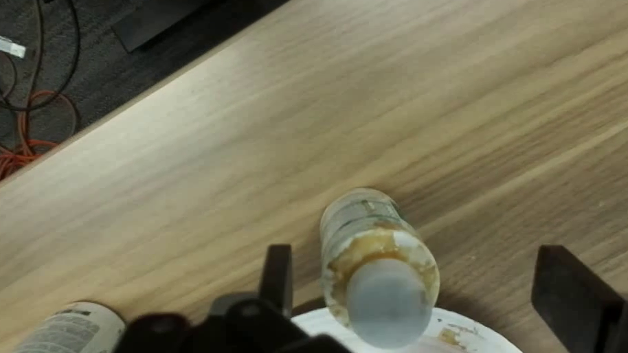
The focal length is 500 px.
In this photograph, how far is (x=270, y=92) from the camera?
0.782ft

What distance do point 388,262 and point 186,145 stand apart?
12.6cm

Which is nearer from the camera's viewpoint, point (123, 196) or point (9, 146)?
point (123, 196)

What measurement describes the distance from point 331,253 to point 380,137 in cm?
8.2

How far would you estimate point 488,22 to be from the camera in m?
0.232

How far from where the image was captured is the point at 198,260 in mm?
254

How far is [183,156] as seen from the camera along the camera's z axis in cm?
24.4

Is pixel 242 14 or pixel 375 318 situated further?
pixel 242 14

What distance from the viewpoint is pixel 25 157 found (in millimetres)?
1322

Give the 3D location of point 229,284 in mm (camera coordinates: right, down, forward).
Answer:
(-43, 55, 256)

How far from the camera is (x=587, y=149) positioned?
24.4 cm

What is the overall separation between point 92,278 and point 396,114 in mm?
172

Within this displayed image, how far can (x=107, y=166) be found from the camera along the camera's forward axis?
0.245 metres

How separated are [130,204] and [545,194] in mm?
205

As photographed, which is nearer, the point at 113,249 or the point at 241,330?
the point at 241,330

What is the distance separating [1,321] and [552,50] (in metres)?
0.304

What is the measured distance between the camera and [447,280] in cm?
25.6

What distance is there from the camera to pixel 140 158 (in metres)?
0.244

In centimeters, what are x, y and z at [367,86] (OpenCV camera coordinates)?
(2.5, -4.2, 23.8)

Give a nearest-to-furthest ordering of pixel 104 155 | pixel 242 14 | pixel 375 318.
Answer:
pixel 375 318, pixel 104 155, pixel 242 14

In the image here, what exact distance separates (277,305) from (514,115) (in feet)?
0.552

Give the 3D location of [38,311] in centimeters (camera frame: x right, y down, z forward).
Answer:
(-14.2, 7.0, 25.9)

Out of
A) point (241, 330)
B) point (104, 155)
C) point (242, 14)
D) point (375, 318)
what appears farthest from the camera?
point (242, 14)
